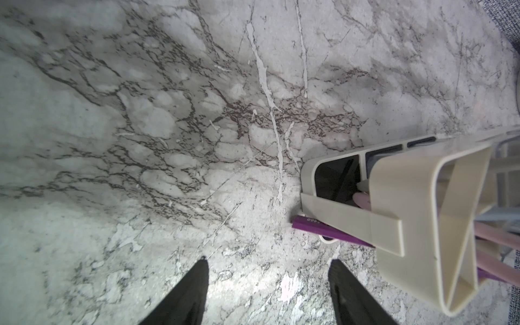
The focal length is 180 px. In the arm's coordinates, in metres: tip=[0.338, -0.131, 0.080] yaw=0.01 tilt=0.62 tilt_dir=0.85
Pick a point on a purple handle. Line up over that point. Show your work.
Purple handle: at (324, 228)
Spot straight below the gripper: (231, 226)
Offset right in the picture ≈ 0.073 m
Offset up in the picture ≈ -0.002 m
Picture right, in the arm's axes = (cos(yaw), sin(yaw)) = (cos(0.01), sin(0.01)) = (1.000, 0.010)
Picture up, in the arm's axes = (-sin(yaw), cos(yaw)) = (-0.010, 1.000)
Move = offset right · picture right + offset up · picture up = 0.073 · (1.000, 0.010) + (-0.002) · (-0.010, 1.000) = (0.073, -0.001) m
New position = tip + move = (0.338, -0.131) + (0.073, -0.001) = (0.411, -0.132) m
Length of the move = √(0.073² + (-0.001)²) = 0.073 m
Already lined up (within 0.02 m)? 0.073 ≥ 0.02, so no
